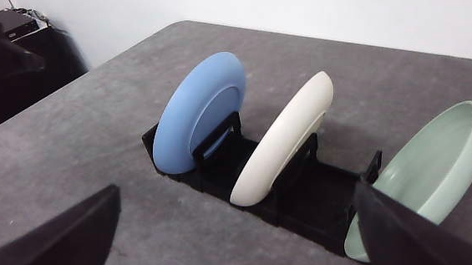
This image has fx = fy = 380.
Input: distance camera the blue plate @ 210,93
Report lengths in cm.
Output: 49
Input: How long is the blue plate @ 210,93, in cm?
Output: 19
